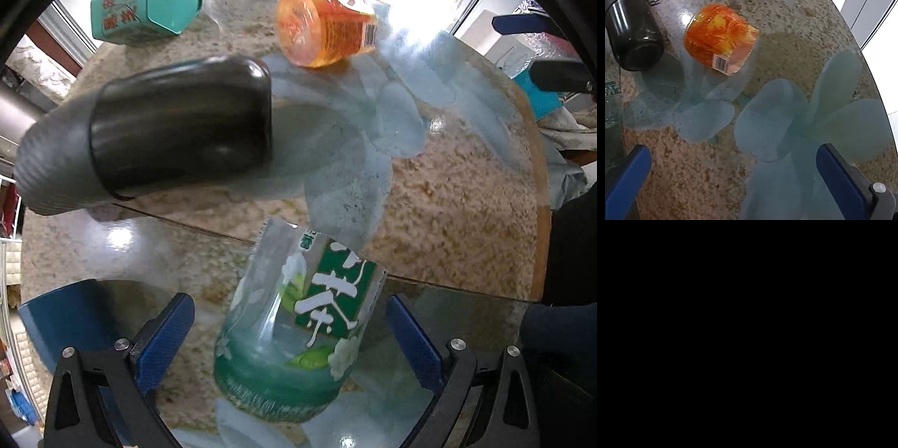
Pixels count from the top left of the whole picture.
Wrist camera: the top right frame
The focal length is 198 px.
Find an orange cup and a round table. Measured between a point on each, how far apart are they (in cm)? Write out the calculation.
Orange cup: pixel (720, 38), depth: about 17.5 cm
Round table: pixel (797, 5), depth: about 24.2 cm
Gap across the image: about 11.9 cm
Depth gap = 24.2 - 17.5 = 6.7 cm
Distance = sqrt(gap across the image^2 + depth gap^2) = sqrt(11.9^2 + 6.7^2) = 13.7 cm
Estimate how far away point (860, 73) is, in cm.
20.0
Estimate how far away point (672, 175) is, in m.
0.20
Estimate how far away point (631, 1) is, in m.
0.21
